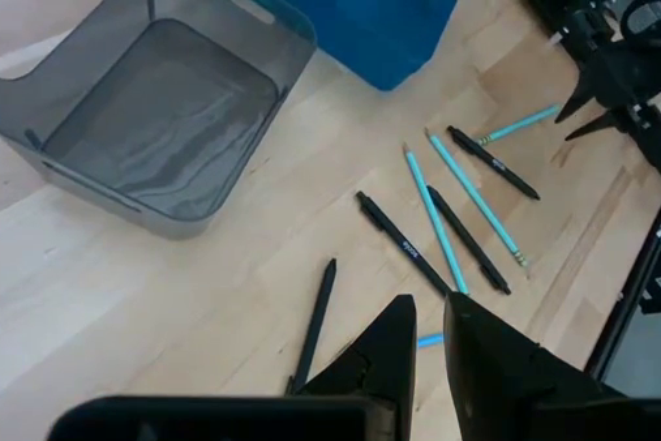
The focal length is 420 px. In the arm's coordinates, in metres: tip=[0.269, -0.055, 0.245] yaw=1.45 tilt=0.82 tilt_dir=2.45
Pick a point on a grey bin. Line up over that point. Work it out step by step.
Grey bin: pixel (137, 115)
Spot straight below the gripper: (226, 354)
Error right in the image ≈ -0.089 m
Error up in the image ≈ 0.183 m
Image right, in the arm's axes = (cos(yaw), sin(yaw)) = (cos(1.45), sin(1.45)) = (0.121, 0.993)
Image up, in the arm's axes = (-sin(yaw), cos(yaw)) = (-0.993, 0.121)
Move = error right × image right + error up × image up = -0.089 × (0.121, 0.993) + 0.183 × (-0.993, 0.121) = (-0.192, -0.066) m
Target = tip + move = (0.269, -0.055) + (-0.192, -0.066) = (0.077, -0.121) m
Distance to move = √((-0.192)² + (-0.066)²) = 0.203 m
Already lined up (within 0.02 m)? 0.203 ≥ 0.02, so no
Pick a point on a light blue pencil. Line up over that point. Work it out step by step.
Light blue pencil: pixel (410, 155)
Spot straight below the gripper: (226, 354)
Error right in the image ≈ 0.159 m
Error up in the image ≈ 0.204 m
Image right, in the arm's axes = (cos(yaw), sin(yaw)) = (cos(1.45), sin(1.45)) = (0.121, 0.993)
Image up, in the arm's axes = (-sin(yaw), cos(yaw)) = (-0.993, 0.121)
Move = error right × image right + error up × image up = 0.159 × (0.121, 0.993) + 0.204 × (-0.993, 0.121) = (-0.183, 0.183) m
Target = tip + move = (0.269, -0.055) + (-0.183, 0.183) = (0.086, 0.128) m
Distance to move = √((-0.183)² + 0.183²) = 0.259 m
Already lined up (within 0.02 m)? 0.259 ≥ 0.02, so no
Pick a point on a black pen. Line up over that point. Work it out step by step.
Black pen: pixel (369, 208)
Spot straight below the gripper: (226, 354)
Error right in the image ≈ 0.112 m
Error up in the image ≈ 0.137 m
Image right, in the arm's axes = (cos(yaw), sin(yaw)) = (cos(1.45), sin(1.45)) = (0.121, 0.993)
Image up, in the arm's axes = (-sin(yaw), cos(yaw)) = (-0.993, 0.121)
Move = error right × image right + error up × image up = 0.112 × (0.121, 0.993) + 0.137 × (-0.993, 0.121) = (-0.122, 0.128) m
Target = tip + move = (0.269, -0.055) + (-0.122, 0.128) = (0.147, 0.073) m
Distance to move = √((-0.122)² + 0.128²) = 0.177 m
Already lined up (within 0.02 m)? 0.177 ≥ 0.02, so no
